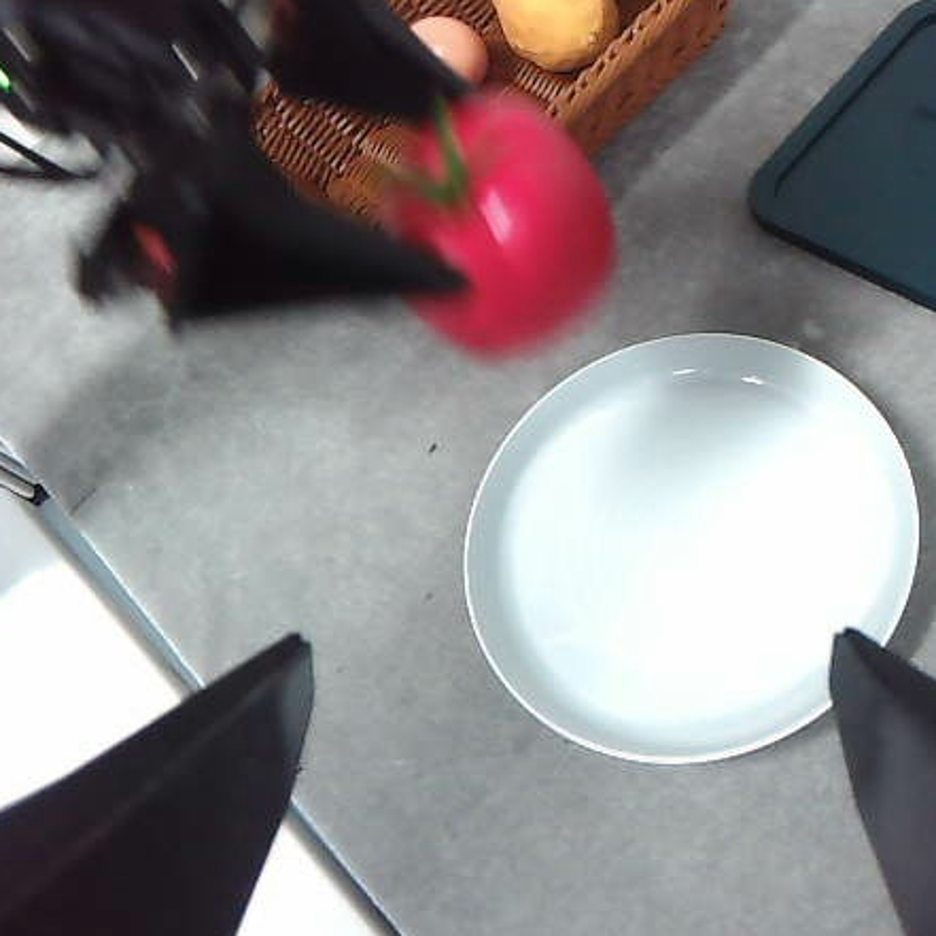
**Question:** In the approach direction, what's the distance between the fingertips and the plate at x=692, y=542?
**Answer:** 24.7 cm.

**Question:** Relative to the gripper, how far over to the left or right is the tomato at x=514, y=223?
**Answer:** Left: 1.6 cm.

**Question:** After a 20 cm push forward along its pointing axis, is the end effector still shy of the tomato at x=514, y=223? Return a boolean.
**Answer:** False

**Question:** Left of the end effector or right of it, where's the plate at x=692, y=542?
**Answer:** Right.

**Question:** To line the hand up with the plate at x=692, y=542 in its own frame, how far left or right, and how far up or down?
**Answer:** Right: 5.0 cm, down: 11.3 cm.

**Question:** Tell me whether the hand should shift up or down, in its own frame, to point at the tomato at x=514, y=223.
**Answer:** Up.

